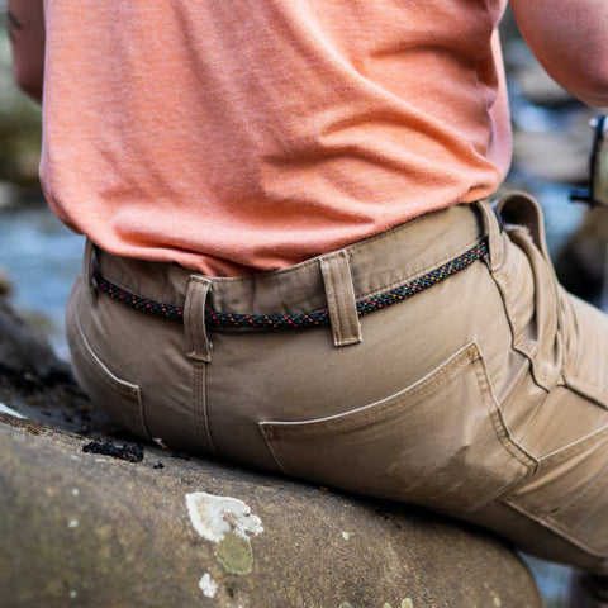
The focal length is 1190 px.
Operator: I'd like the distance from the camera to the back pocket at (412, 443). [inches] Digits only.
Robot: 35.5
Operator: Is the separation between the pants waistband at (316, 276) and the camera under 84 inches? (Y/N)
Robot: Y
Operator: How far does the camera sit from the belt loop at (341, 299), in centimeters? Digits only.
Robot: 87.1
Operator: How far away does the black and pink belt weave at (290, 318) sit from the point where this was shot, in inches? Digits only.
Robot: 34.9
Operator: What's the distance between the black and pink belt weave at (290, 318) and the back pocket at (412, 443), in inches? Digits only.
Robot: 5.3
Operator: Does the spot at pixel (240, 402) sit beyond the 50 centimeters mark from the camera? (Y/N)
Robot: Y
